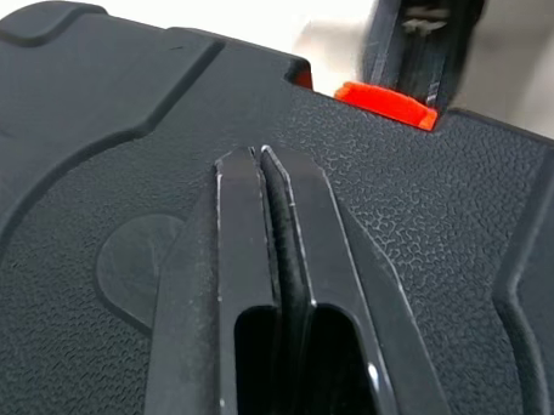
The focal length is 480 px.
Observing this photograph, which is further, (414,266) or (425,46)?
(425,46)

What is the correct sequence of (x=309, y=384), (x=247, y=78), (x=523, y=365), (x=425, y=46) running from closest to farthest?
(x=309, y=384), (x=523, y=365), (x=247, y=78), (x=425, y=46)

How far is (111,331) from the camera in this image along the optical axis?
0.09 m

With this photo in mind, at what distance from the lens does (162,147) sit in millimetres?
115

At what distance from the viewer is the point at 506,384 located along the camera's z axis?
83mm

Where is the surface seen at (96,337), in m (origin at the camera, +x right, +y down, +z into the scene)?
(-0.033, 0.024, 0.086)

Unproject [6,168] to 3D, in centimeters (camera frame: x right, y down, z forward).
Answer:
(-7.0, -1.0, 11.8)

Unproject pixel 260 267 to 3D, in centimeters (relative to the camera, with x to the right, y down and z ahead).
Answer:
(-0.2, 0.8, 6.2)

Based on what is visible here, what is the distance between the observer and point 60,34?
0.15m

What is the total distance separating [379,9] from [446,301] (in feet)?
0.43

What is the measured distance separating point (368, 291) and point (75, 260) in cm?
6.3

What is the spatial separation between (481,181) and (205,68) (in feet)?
0.25

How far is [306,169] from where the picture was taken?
87mm

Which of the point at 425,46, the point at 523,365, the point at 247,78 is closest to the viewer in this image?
the point at 523,365

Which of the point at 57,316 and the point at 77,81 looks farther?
the point at 77,81

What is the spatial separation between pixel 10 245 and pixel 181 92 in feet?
0.19

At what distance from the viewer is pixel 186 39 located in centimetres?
14.0

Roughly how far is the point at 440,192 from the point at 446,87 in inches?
3.07

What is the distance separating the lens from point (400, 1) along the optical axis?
7.12 inches

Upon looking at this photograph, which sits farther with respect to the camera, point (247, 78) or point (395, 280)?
point (247, 78)

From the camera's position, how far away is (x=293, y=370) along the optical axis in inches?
2.51

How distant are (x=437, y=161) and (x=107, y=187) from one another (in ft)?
0.25

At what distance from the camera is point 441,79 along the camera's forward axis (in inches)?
6.69
